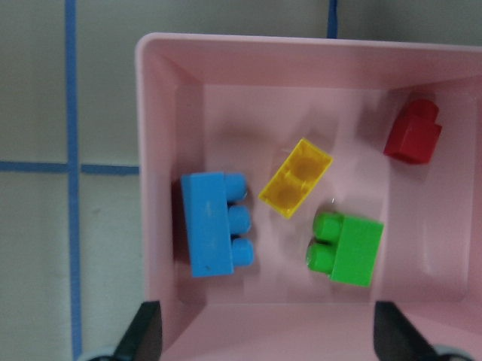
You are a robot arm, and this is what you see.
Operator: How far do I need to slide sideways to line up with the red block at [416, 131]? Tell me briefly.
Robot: Something like 6.4 inches to the right.
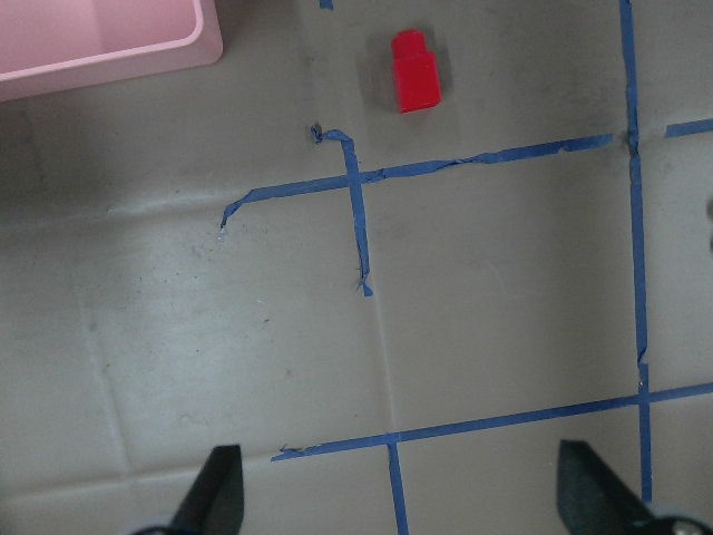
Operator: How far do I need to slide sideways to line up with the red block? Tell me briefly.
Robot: Something like 1.2 inches to the right.
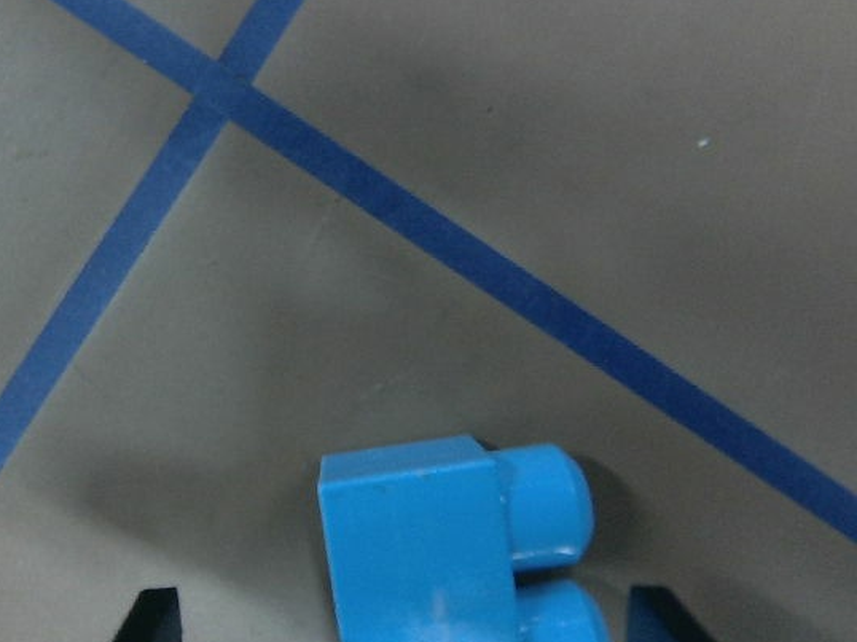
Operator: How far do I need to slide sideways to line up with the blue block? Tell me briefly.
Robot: Something like 0.2 inches to the right.
